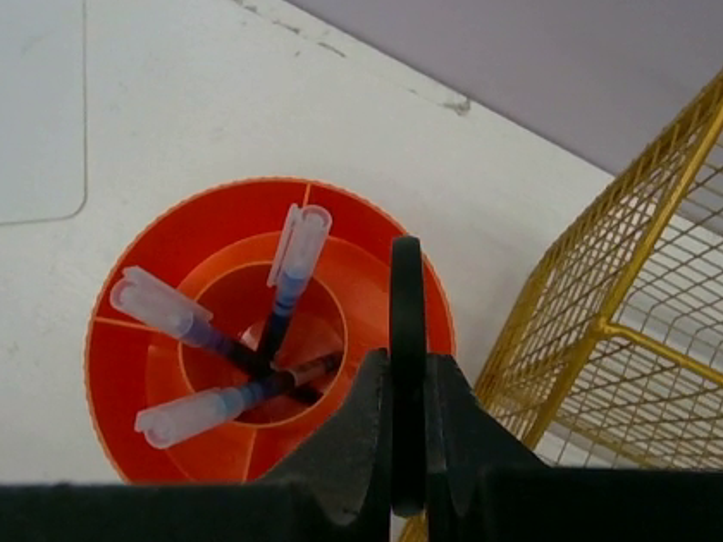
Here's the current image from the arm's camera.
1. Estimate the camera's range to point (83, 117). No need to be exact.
40 centimetres from the camera.
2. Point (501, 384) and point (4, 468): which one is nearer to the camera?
Point (501, 384), I think.
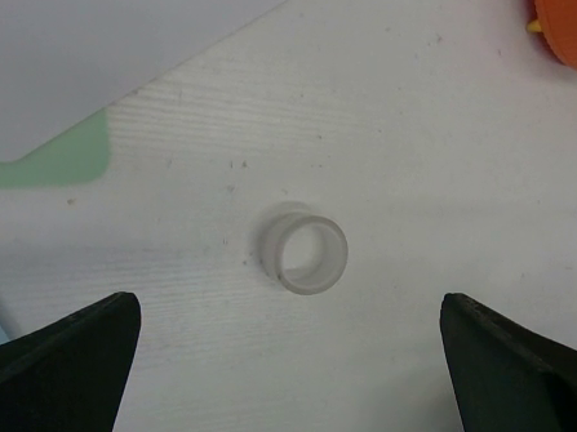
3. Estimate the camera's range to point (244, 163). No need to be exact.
30 centimetres from the camera.
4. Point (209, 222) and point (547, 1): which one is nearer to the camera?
Point (209, 222), I think.
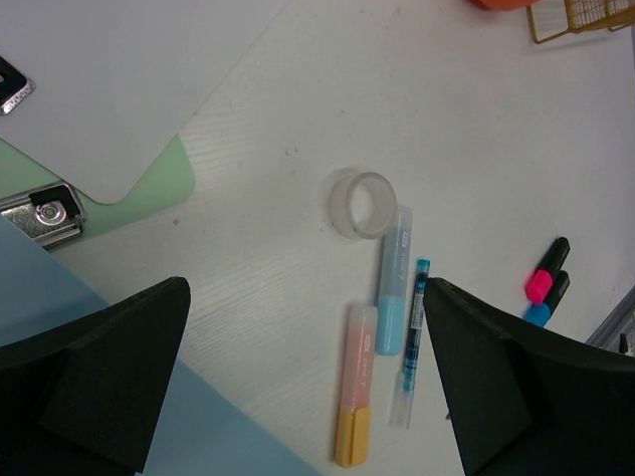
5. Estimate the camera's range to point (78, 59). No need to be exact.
19 centimetres from the camera.
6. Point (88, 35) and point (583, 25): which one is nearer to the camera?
Point (88, 35), I think.
